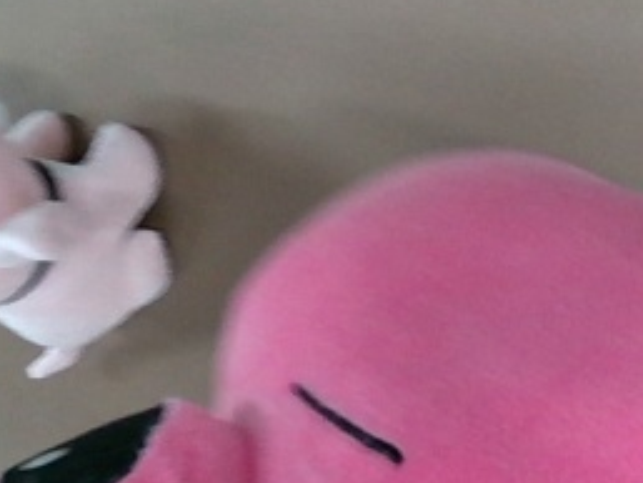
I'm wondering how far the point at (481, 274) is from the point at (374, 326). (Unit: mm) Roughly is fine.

25 millimetres

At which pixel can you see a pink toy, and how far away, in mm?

(609, 469), 163 millimetres

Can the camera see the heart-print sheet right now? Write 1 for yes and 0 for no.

0

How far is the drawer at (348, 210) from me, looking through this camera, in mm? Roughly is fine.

I'd need a view that shows the drawer, and this one doesn't.

